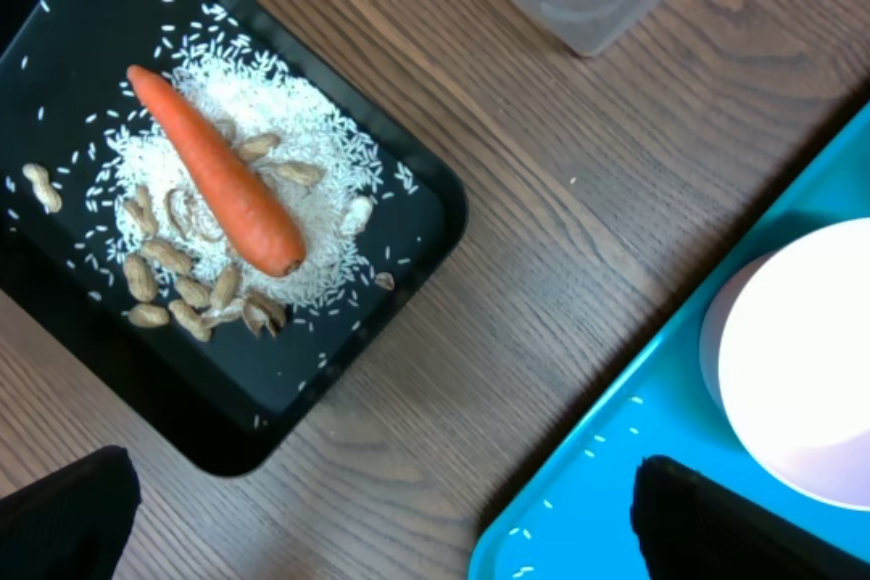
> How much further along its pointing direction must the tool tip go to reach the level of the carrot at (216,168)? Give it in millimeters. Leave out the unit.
172
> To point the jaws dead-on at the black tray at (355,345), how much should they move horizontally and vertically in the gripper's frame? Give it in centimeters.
1.6 to the left, 7.4 down
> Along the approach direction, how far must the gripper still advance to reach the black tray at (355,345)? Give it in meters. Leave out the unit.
0.164
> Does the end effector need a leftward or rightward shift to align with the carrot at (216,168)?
left
